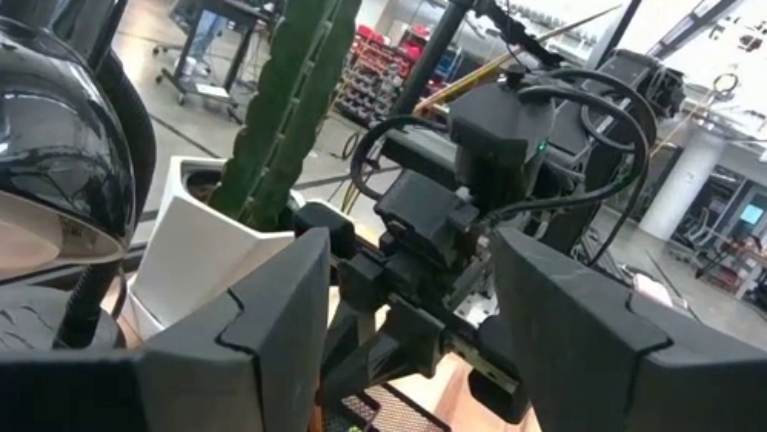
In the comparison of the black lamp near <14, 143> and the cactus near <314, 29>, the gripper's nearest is the black lamp.
